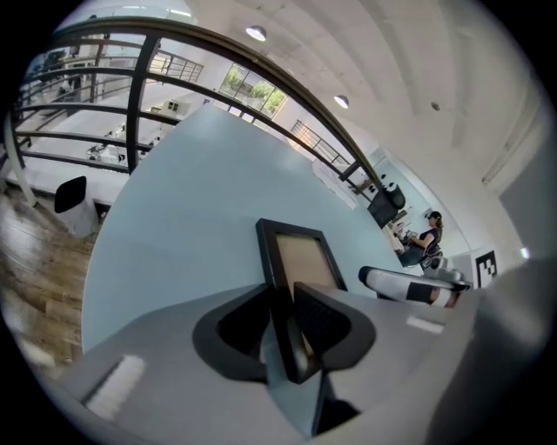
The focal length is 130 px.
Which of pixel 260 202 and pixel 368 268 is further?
pixel 260 202

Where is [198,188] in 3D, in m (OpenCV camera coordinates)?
(-0.088, -0.034, 0.128)

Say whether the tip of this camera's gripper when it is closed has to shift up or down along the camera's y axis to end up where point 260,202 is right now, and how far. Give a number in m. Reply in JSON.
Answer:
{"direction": "up", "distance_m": 0.077}

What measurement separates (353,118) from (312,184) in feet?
16.17

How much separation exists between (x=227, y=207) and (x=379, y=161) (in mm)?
5427

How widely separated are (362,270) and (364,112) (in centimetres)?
504.3

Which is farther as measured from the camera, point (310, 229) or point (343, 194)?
point (343, 194)

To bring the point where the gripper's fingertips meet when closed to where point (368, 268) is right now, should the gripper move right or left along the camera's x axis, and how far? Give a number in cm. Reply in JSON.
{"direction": "right", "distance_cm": 9.0}

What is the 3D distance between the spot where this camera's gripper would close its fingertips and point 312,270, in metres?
0.04

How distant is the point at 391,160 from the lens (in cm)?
343.2

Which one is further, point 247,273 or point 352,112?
point 352,112

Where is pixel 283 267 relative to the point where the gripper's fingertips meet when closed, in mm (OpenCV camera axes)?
(-4, -6, 15)

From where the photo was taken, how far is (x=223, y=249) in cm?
10.7

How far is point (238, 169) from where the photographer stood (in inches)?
7.67

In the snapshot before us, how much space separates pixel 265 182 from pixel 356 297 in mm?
203

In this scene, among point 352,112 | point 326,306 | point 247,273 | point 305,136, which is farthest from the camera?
point 305,136

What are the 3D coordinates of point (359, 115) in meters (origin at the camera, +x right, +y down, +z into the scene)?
(2.547, -3.298, 3.085)

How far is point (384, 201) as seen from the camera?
1132 millimetres

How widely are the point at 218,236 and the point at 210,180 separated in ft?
0.26

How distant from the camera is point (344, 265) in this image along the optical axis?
0.20m

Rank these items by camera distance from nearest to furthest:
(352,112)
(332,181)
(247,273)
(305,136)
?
(247,273) → (332,181) → (352,112) → (305,136)

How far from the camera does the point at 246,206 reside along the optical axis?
15.7cm

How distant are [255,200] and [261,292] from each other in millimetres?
118

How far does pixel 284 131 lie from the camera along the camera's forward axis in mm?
607

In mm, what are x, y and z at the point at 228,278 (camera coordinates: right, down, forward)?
(-40, 47, 94)

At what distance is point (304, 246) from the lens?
15.4 cm

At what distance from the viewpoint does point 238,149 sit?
23.7 cm
